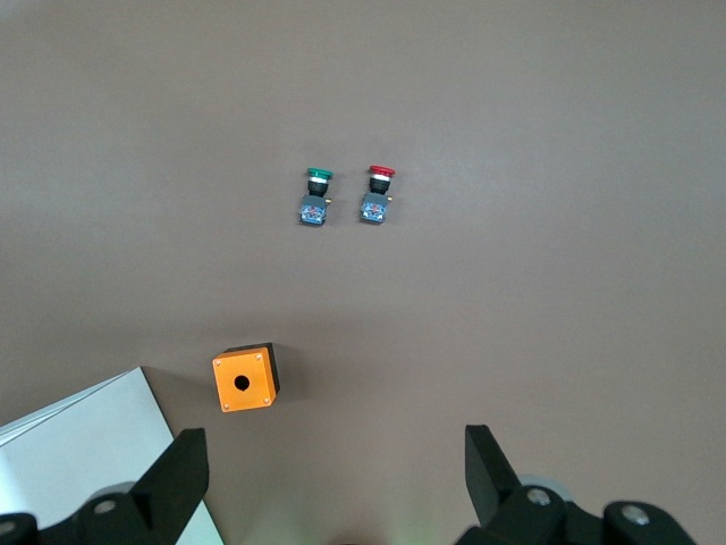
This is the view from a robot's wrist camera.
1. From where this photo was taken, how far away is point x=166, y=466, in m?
0.124 metres
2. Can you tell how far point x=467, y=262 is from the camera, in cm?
65.7 centimetres
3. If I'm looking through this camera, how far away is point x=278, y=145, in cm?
64.7 centimetres
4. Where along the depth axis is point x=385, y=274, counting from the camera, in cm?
66.1 centimetres
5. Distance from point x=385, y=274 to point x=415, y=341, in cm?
11.3 centimetres
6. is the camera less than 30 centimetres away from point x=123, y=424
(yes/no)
no
